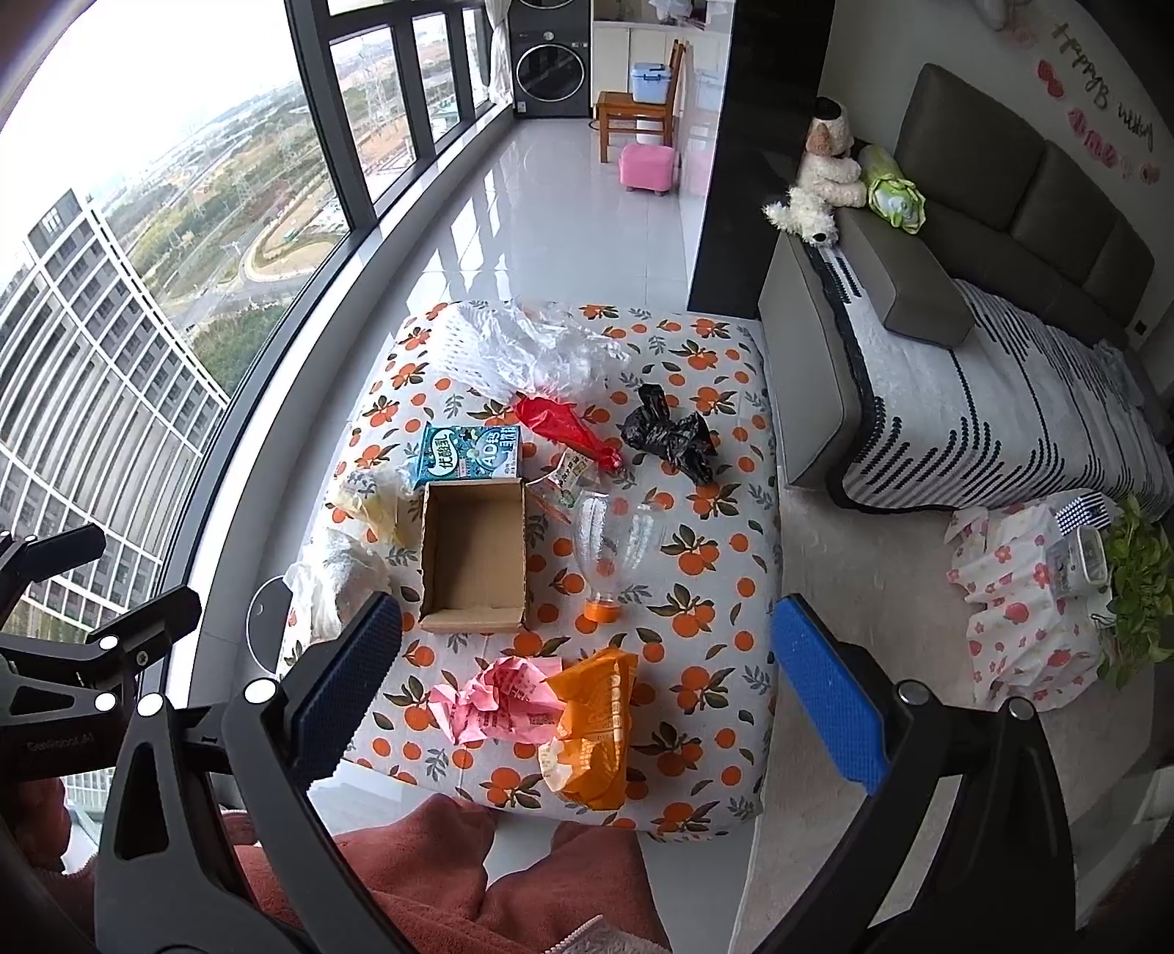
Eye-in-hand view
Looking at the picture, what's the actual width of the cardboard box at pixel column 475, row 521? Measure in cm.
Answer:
10.4 centimetres
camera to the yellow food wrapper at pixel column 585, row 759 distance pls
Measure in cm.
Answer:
27.5 centimetres
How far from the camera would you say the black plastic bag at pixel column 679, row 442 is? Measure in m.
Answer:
0.440 metres
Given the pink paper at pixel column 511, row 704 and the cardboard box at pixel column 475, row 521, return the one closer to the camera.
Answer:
the pink paper
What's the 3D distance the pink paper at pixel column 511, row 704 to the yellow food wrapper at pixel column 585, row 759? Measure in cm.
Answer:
8.2 centimetres
